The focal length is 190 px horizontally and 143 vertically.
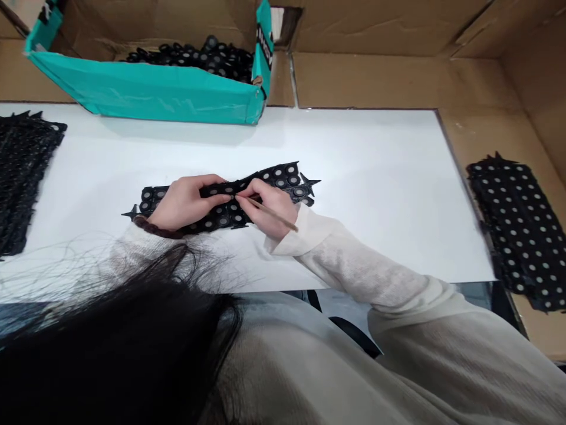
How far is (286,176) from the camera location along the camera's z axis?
0.305m

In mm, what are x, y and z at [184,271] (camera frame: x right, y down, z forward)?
(-134, 107, 231)

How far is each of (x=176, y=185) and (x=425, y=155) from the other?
42.5cm

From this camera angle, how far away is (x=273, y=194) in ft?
0.735

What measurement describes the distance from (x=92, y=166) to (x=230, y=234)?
0.880 ft

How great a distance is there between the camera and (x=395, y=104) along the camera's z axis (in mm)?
405

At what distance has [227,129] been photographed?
0.319 metres

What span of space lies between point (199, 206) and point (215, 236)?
0.076m

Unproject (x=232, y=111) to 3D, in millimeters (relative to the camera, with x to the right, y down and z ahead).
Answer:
(-80, -206, 281)

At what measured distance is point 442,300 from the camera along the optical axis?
0.229 meters

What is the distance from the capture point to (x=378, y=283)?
0.238m

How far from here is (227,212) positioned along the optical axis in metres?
0.267

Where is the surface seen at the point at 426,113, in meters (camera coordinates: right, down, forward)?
(0.268, -0.252, 0.422)

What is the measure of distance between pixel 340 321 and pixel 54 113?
0.827 metres

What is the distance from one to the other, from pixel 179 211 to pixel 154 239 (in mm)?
48

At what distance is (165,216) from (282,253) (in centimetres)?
15.8

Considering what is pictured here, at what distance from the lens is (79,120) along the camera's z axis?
267mm

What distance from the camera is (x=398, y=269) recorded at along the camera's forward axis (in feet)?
0.814
